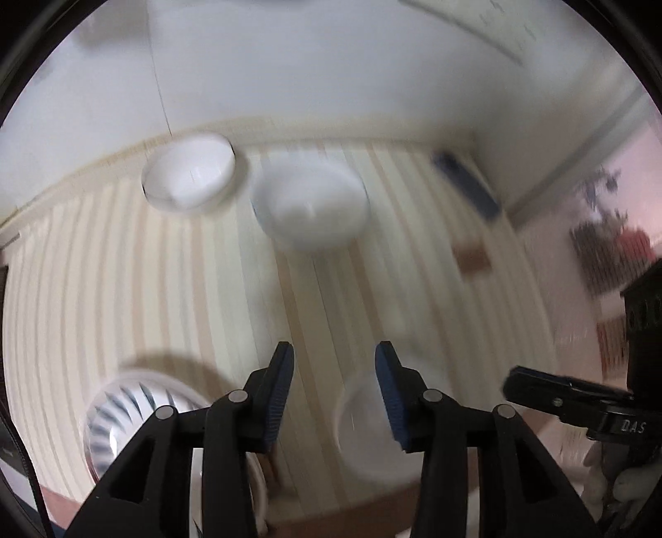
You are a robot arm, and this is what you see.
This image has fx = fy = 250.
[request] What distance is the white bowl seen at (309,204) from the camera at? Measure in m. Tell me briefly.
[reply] The white bowl seen at (309,204) is at a depth of 0.307 meters.
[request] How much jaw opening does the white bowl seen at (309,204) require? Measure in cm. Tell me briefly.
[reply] The real width of the white bowl seen at (309,204) is roughly 12.0 centimeters.
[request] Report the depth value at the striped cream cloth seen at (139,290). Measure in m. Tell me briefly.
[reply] Along the camera's viewing axis, the striped cream cloth seen at (139,290) is 0.227 meters out.
